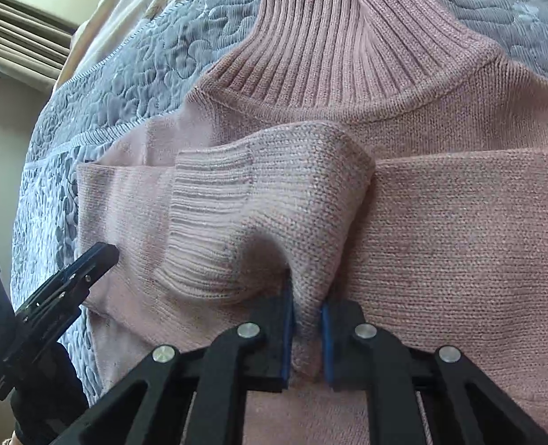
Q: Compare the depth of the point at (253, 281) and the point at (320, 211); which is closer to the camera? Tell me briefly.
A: Looks like the point at (320, 211).
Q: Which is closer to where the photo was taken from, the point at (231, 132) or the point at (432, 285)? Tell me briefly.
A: Closer: the point at (432, 285)
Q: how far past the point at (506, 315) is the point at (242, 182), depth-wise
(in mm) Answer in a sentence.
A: It's 54 mm deeper.
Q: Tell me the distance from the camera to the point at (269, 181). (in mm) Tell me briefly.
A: Somewhere near 119 mm.
